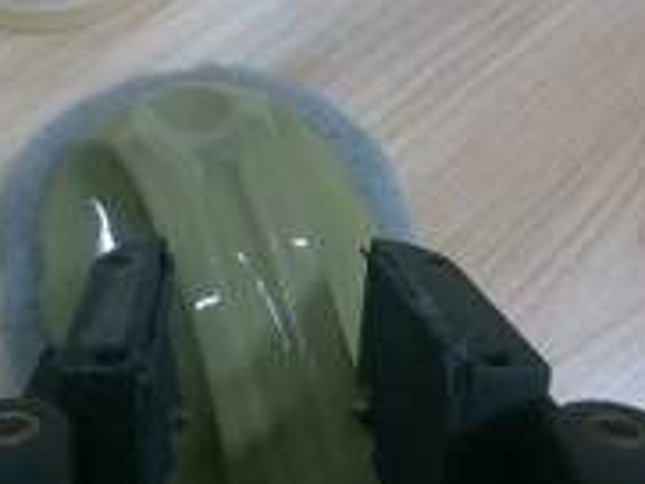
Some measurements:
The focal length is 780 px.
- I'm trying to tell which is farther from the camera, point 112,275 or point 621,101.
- Point 621,101
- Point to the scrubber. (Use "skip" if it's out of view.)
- 251,389
